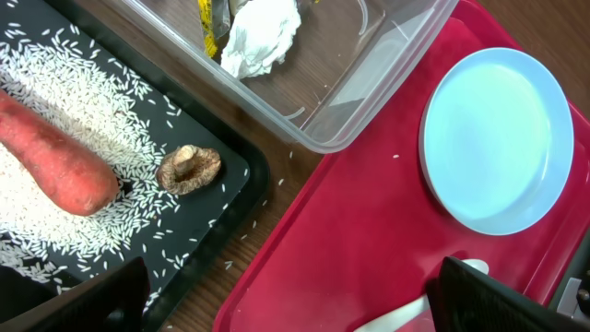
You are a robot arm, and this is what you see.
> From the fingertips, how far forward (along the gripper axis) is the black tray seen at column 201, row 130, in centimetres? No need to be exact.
16
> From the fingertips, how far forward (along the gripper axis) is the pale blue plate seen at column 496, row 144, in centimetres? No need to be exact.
22
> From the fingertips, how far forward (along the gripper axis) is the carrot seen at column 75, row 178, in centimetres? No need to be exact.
9
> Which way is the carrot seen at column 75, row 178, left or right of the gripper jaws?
left
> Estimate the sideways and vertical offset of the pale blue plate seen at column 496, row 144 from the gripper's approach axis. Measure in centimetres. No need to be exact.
21 to the right, then 4 down
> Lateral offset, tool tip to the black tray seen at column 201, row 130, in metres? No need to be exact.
0.08 to the left
